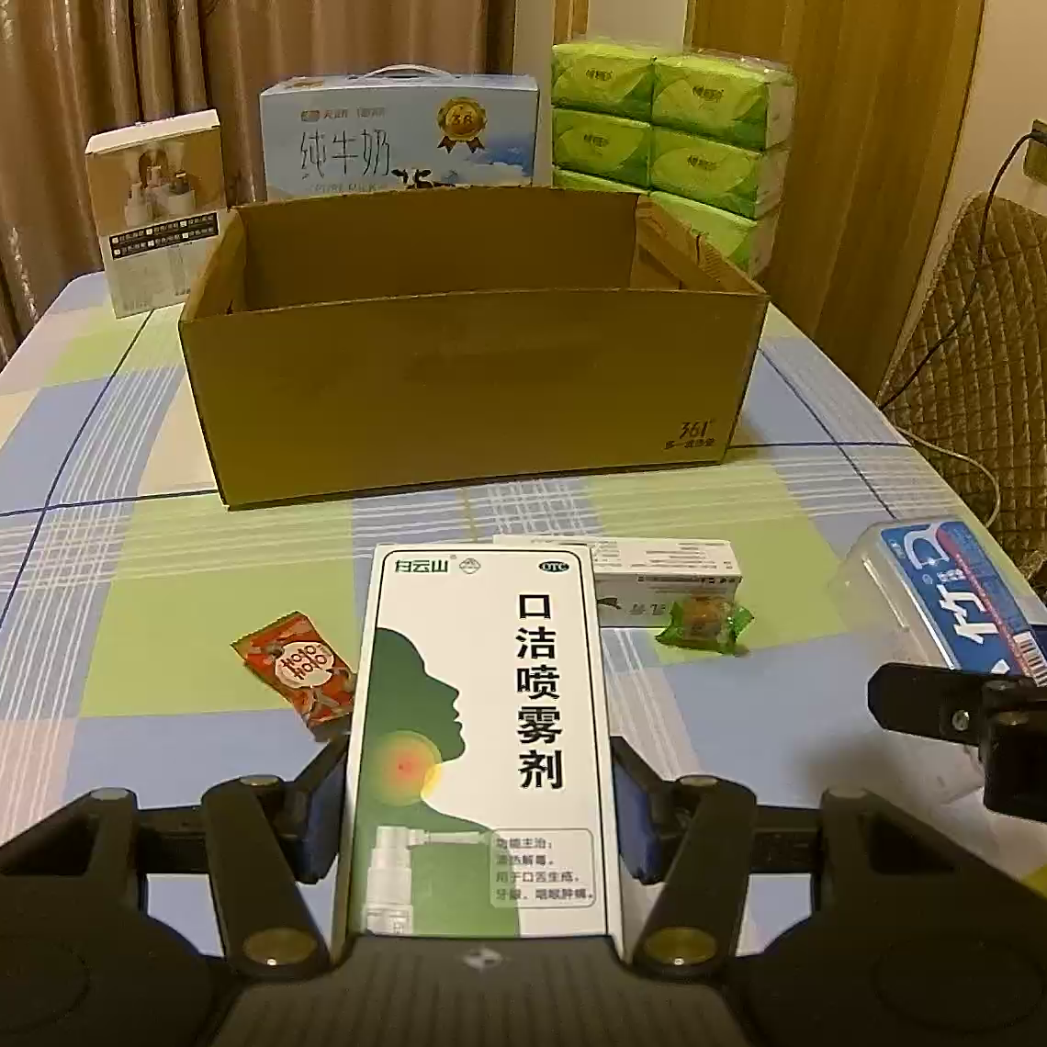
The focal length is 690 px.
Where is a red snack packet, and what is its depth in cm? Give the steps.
Pixel: (298, 671)
Endpoints: (276, 692), (331, 645)
Apparent size = sqrt((331 - 276)^2 + (692 - 645)^2) = 72 px
Physical size: about 3.3 cm
Depth = focal length * physical size / apparent size = 690 * 3.3 / 72 = 31.6 cm
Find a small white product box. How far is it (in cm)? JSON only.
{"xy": [161, 212], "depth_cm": 52.7}
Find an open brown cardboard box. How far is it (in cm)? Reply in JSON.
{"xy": [473, 368], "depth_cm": 36.0}
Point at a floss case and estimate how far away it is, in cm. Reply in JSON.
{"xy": [951, 589], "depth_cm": 16.7}
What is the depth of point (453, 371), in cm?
35.9
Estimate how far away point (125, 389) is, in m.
0.496
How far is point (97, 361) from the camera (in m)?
0.529
